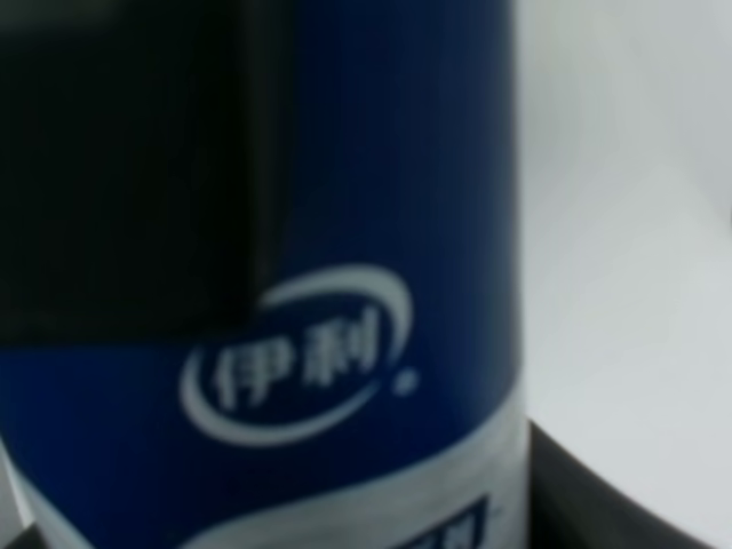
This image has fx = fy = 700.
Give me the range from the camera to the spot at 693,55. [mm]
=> about 324 millimetres
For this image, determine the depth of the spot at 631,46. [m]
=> about 0.326 metres
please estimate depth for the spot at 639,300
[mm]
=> about 320 millimetres
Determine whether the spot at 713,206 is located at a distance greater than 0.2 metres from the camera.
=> yes
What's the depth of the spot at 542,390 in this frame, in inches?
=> about 12.4 inches
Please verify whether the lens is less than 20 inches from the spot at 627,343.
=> yes
